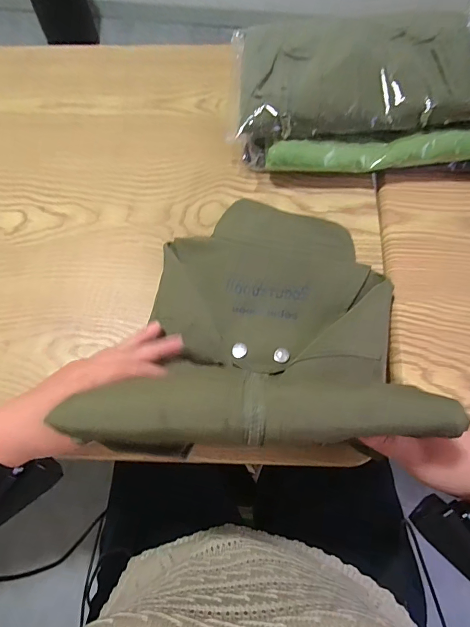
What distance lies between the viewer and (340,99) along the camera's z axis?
45.2 centimetres

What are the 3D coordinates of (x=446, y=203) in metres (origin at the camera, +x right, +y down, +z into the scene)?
(0.244, -0.125, 0.473)

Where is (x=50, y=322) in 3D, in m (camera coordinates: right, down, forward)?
(-0.197, 0.011, 0.412)

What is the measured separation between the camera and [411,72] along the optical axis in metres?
0.458

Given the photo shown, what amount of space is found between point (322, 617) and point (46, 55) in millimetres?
786

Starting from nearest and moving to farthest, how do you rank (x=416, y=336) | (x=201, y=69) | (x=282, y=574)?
1. (x=282, y=574)
2. (x=416, y=336)
3. (x=201, y=69)

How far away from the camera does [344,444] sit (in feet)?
1.176

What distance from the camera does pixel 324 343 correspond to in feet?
1.272

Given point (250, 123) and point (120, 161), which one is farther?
point (120, 161)

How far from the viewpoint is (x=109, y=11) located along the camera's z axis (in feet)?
6.820

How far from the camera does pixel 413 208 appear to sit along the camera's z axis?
1.554 ft

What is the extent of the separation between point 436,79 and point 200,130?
27.6 centimetres

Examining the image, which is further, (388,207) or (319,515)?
(319,515)

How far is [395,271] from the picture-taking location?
1.437 ft

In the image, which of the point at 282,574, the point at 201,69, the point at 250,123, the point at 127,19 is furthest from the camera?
the point at 127,19

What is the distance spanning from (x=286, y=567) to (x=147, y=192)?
43.1cm

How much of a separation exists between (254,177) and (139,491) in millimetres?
461

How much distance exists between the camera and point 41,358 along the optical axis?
15.61 inches

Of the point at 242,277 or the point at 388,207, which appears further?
the point at 388,207

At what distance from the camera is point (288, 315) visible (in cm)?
40.6

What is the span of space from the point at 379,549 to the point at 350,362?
10.40 inches

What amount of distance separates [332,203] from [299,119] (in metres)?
0.099

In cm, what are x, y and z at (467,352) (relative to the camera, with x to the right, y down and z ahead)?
(23.2, 4.0, 39.5)
